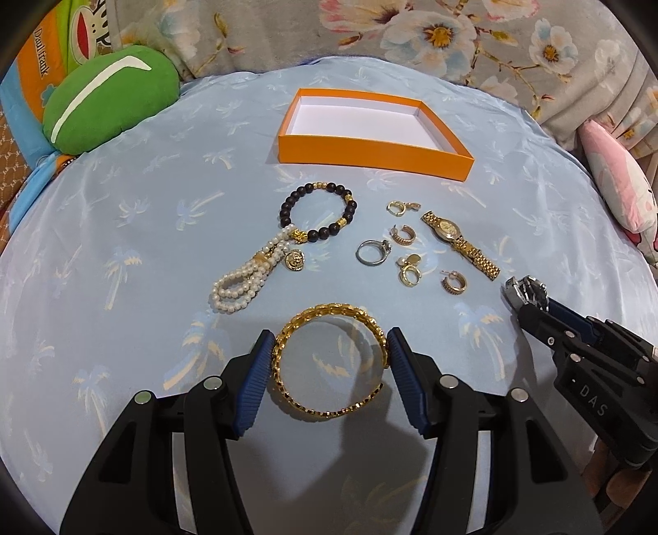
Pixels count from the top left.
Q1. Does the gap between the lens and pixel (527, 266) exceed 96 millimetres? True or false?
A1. True

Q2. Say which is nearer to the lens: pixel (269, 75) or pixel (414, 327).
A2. Pixel (414, 327)

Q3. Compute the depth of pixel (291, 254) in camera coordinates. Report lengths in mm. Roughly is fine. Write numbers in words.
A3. One hundred fifty-nine millimetres

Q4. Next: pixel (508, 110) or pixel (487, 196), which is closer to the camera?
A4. Pixel (487, 196)

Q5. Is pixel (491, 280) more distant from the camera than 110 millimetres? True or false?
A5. True

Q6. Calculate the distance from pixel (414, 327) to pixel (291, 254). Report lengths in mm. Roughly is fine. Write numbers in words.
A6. Eighty-eight millimetres

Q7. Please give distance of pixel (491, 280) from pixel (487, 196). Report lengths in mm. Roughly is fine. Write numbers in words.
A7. One hundred twenty-five millimetres

